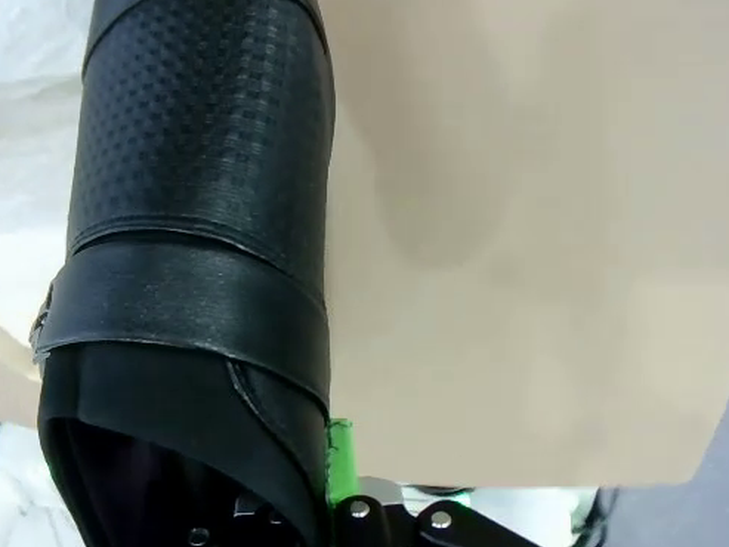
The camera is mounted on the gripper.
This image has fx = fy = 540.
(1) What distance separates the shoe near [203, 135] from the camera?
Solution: About 10.0 centimeters from the camera.
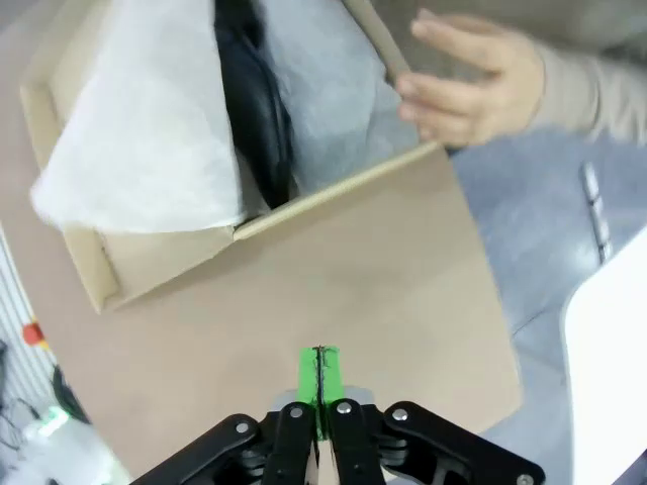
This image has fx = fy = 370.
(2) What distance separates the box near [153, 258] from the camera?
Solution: About 41.1 centimeters from the camera.
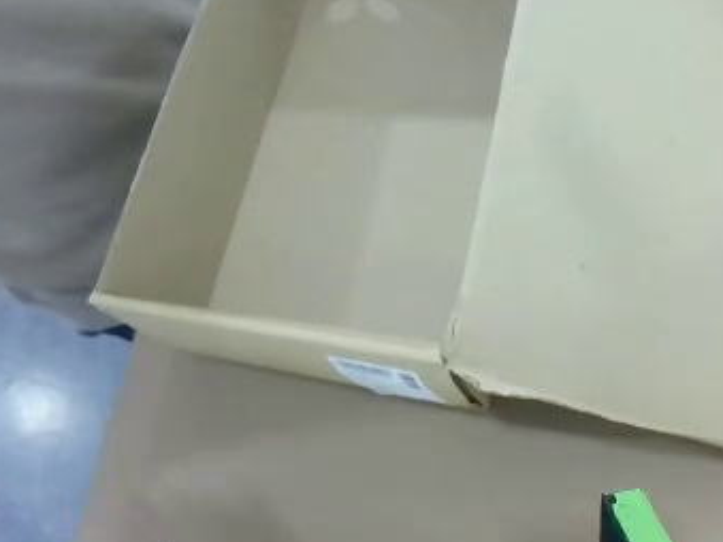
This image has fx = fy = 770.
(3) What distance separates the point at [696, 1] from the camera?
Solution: About 44.2 centimeters from the camera.
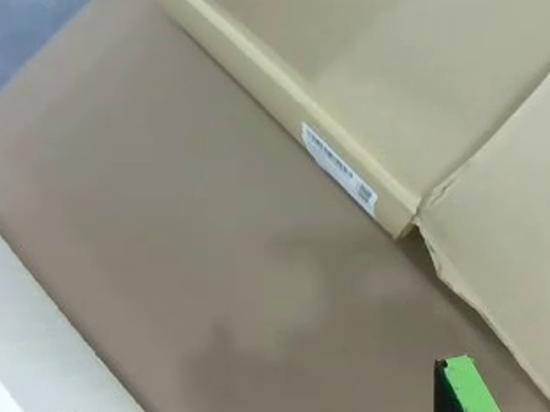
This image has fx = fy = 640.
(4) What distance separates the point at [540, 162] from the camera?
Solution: About 26.6 centimeters from the camera.
